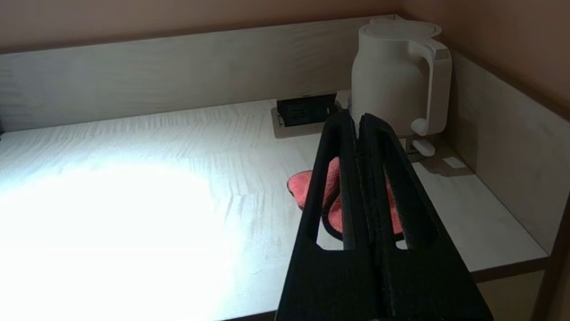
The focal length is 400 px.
Q1. Which object lies further away from the lens, the point at (176,140) or the point at (60,195)?
a. the point at (60,195)
b. the point at (176,140)
A1. b.

Q2. How far is the point at (176,140) located from the point at (241,52)?
a. 21.9 cm
b. 45.8 cm
A2. a.

Q3. Who's closer to the camera, the point at (318,89) or the point at (101,240)?
a. the point at (318,89)
b. the point at (101,240)
A3. b.

Q4. Next, the distance between the point at (318,89) and the point at (60,195).
a. 33.6 cm
b. 117.9 cm
c. 51.0 cm
d. 77.6 cm
A4. c.

Q5. camera to the point at (29,117) distance pls
a. 85.2 cm
b. 40.3 cm
A5. a.

Q6. Can you measure the point at (29,117) to the point at (147,141)?
a. 14.0 cm
b. 27.8 cm
c. 7.1 cm
A6. b.

Q7. Is the point at (147,141) in excess of 130 cm from the lens?
a. Yes
b. No
A7. b.

Q8. Find the distance between the point at (241,52) and the camera.
a. 134.3 cm
b. 81.0 cm
c. 222.4 cm
A8. b.

